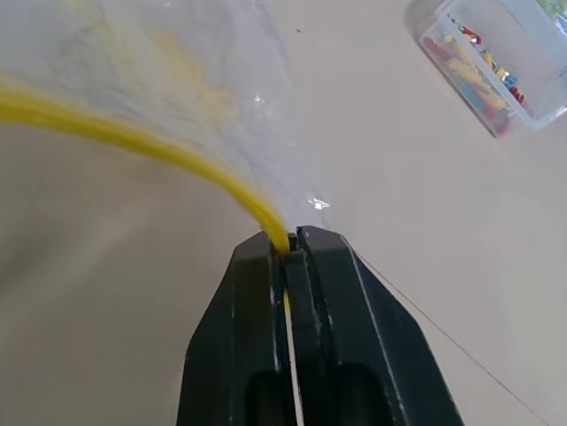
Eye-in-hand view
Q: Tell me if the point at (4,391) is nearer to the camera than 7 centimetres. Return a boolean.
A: False
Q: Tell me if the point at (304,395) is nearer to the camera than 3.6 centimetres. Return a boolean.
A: False
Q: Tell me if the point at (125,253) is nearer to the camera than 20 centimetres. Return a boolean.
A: True
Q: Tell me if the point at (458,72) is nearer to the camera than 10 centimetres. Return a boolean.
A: False
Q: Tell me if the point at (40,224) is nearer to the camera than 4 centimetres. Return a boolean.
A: False
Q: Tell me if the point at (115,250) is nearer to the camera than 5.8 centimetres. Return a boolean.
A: False
